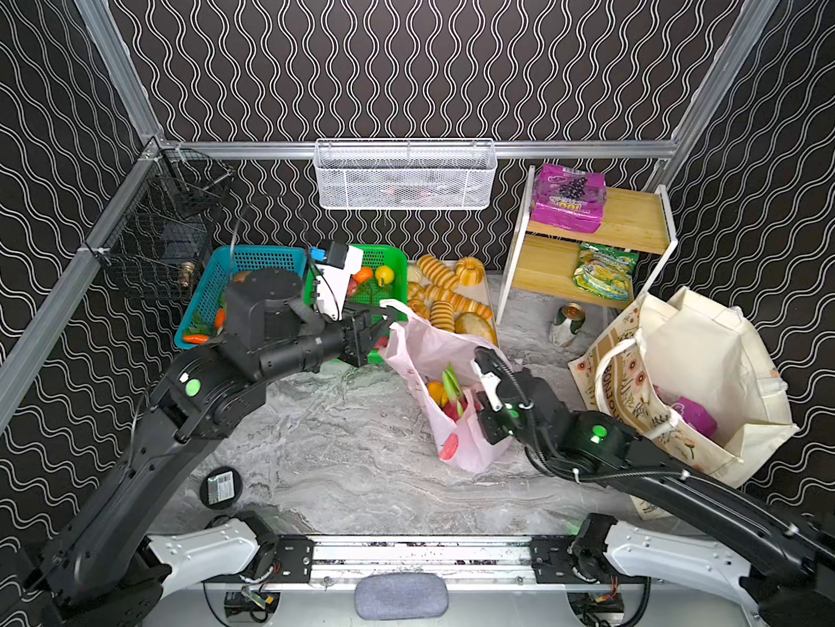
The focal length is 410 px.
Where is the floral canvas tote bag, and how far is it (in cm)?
(687, 373), 82.5 cm
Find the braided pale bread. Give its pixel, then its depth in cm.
(416, 293), 113.1 cm
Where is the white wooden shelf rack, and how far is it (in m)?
(638, 221), 0.871 m
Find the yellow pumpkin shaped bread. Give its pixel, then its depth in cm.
(470, 271), 117.3 cm
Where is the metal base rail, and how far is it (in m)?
(544, 562), 0.753 m
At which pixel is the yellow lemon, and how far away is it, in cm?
(384, 275), 116.0 cm
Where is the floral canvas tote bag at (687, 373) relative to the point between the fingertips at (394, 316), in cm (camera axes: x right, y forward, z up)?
59.2, 26.3, -11.5
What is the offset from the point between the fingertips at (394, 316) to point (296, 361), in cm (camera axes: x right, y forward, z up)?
-10.9, -11.3, -4.9
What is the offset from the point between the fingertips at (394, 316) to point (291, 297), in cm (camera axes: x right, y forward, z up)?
-9.9, -17.6, 1.8
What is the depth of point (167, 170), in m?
0.953
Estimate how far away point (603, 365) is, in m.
0.784
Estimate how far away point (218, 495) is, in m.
0.817
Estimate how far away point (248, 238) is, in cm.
118.3
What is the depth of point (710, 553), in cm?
52.6
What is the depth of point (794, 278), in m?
1.099
